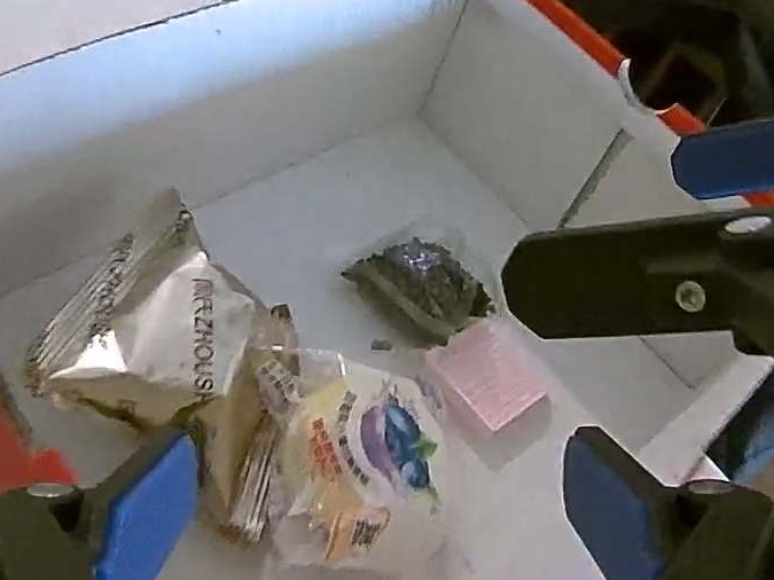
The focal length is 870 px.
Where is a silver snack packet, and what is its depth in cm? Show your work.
Position in the image: (150, 343)
Edge pixels: (88, 279), (226, 393)
Size in the image = sqrt((226 - 88)^2 + (393 - 279)^2) = 179 px
Actual size ≈ 5.9 cm
Depth = focal length * actual size / size in the image = 870 * 5.9 / 179 = 28.7 cm
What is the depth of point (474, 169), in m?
0.43
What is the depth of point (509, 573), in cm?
30.4
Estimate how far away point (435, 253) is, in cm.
36.6
